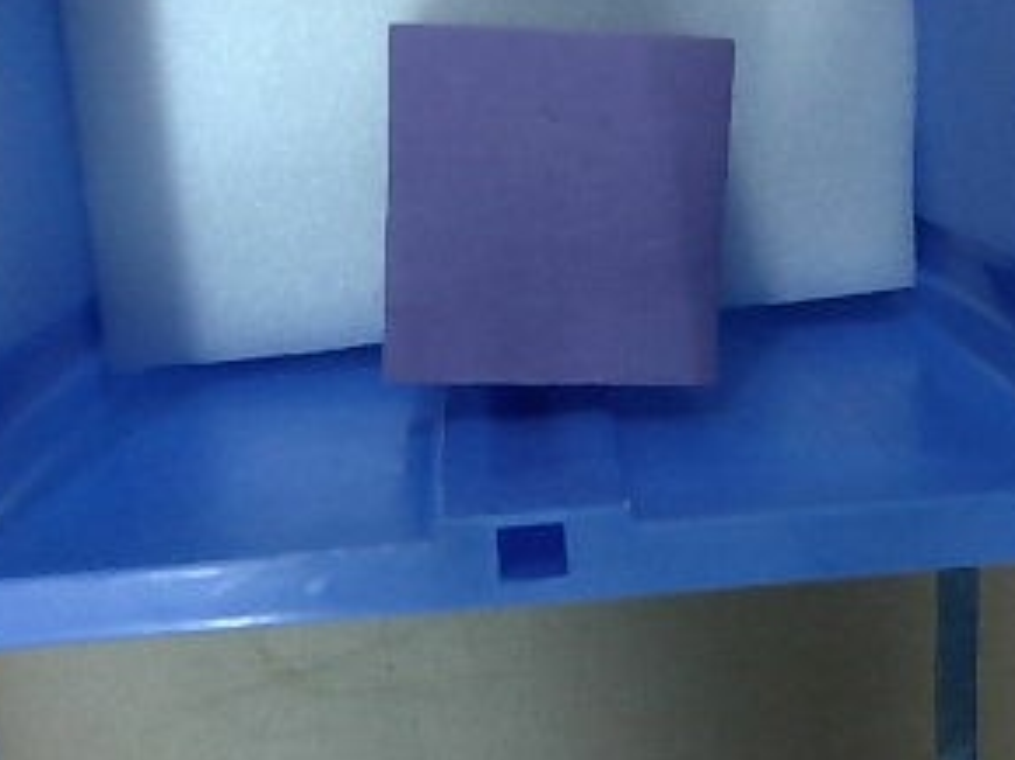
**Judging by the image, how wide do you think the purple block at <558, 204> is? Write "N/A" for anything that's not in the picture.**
That'd be about 5.7 cm.

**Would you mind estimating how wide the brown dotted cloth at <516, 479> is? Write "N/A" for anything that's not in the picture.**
N/A

